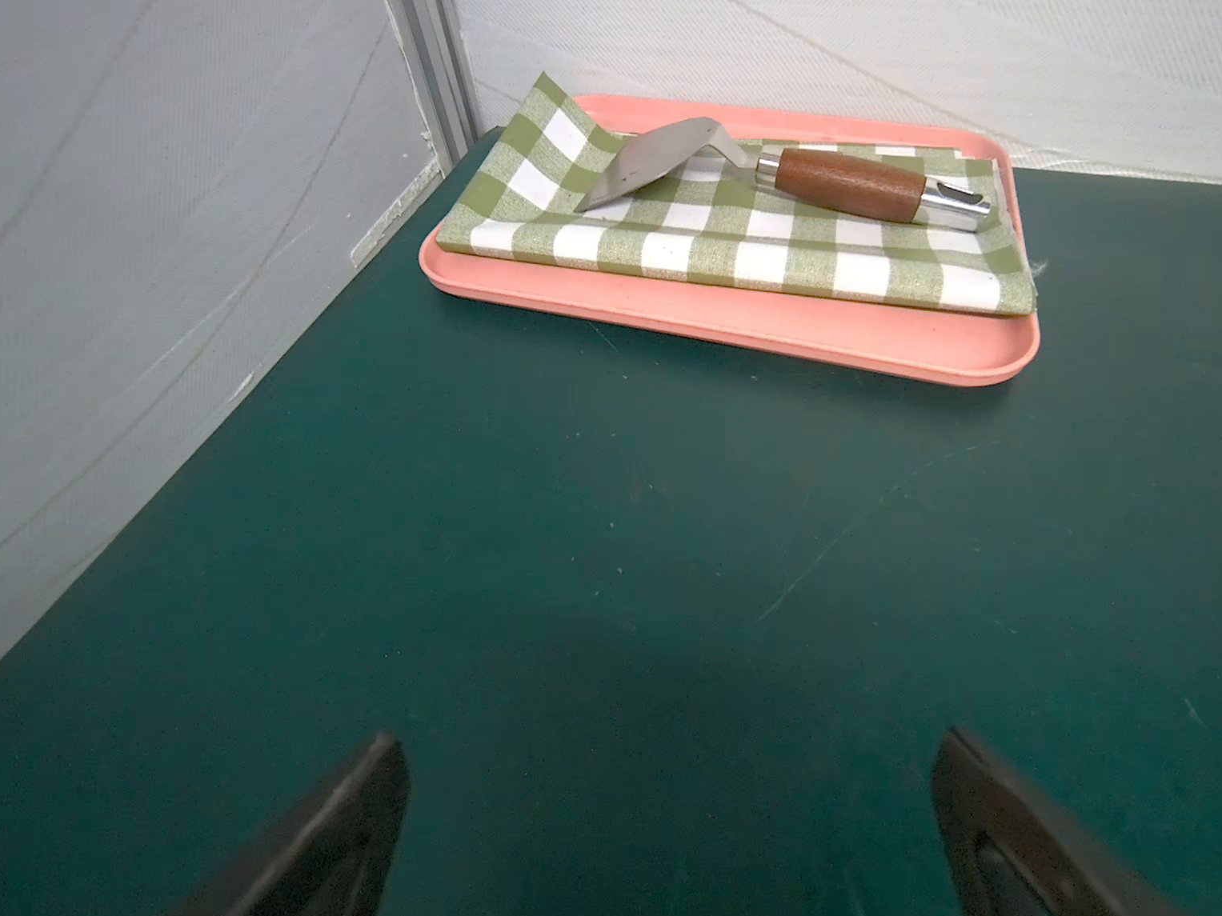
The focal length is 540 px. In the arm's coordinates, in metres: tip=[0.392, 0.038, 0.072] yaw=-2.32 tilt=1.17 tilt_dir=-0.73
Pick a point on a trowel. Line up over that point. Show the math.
Trowel: pixel (852, 185)
Spot straight below the gripper: (675, 830)
Error right in the picture ≈ 0.102 m
Error up in the picture ≈ 0.282 m
Picture right, in the arm's axes = (cos(yaw), sin(yaw)) = (cos(-2.32), sin(-2.32)) = (-0.681, -0.732)
Picture up, in the arm's axes = (-sin(yaw), cos(yaw)) = (0.732, -0.681)
Move = error right × picture right + error up × picture up = 0.102 × (-0.681, -0.732) + 0.282 × (0.732, -0.681) = (0.137, -0.267) m
Goal = tip + move = (0.392, 0.038) + (0.137, -0.267) = (0.529, -0.229) m
Distance to move = √(0.137² + (-0.267)²) = 0.300 m
Lined up already (within 0.02 m)? 0.300 ≥ 0.02, so no
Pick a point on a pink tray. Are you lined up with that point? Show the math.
Pink tray: pixel (927, 345)
Spot straight below the gripper: (675, 830)
Error right in the picture ≈ 0.115 m
Error up in the picture ≈ 0.171 m
Picture right, in the arm's axes = (cos(yaw), sin(yaw)) = (cos(-2.32), sin(-2.32)) = (-0.681, -0.732)
Picture up, in the arm's axes = (-sin(yaw), cos(yaw)) = (0.732, -0.681)
Move = error right × picture right + error up × picture up = 0.115 × (-0.681, -0.732) + 0.171 × (0.732, -0.681) = (0.047, -0.201) m
Goal = tip + move = (0.392, 0.038) + (0.047, -0.201) = (0.439, -0.163) m
Distance to move = √(0.047² + (-0.201)²) = 0.206 m
Lined up (within 0.02 m)? 0.206 ≥ 0.02, so no
